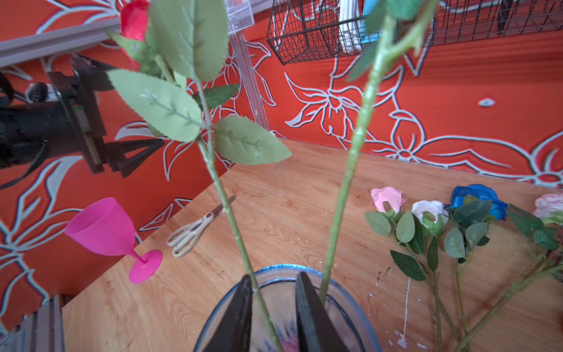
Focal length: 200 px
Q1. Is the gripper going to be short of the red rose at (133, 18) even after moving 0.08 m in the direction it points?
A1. yes

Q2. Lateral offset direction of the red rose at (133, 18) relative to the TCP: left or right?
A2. left

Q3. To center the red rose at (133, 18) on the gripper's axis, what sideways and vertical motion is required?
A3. 0.120 m left and 0.121 m up

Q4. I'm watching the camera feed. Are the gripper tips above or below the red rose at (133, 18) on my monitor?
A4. below

